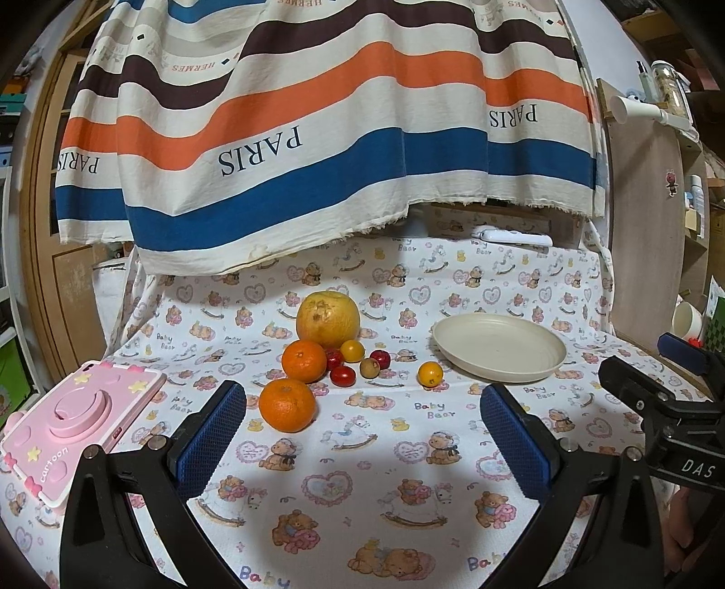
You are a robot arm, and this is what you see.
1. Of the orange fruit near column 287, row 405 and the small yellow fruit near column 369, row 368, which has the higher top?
The orange fruit is taller.
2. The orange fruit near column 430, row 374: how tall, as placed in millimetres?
I'd say 23 millimetres.
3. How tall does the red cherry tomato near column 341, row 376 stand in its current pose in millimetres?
It's 18 millimetres tall.
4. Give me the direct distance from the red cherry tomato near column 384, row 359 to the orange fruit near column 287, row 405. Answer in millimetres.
About 147 millimetres, straight-line.
